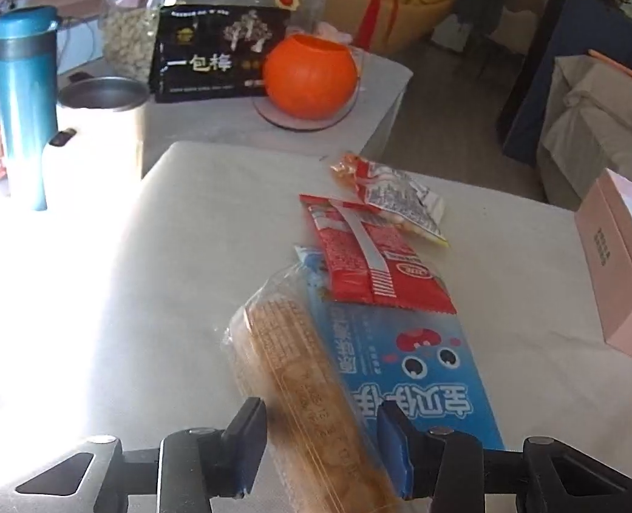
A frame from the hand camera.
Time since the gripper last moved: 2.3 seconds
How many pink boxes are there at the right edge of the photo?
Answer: One
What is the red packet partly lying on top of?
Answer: The blue pack with a cartoon face
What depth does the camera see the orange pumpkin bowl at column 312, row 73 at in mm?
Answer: 659mm.
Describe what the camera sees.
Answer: A dark two-fingered gripper is over a pale tabletop, with a long wrapped bread-like snack between its jaws. Beyond it lie a blue pack, a red packet and a clear, colourful packet, with a pink box at the right. Cups, a black package and a round orange container sit further back, and bright light washes out the left side.
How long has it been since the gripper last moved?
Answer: 2.3 seconds
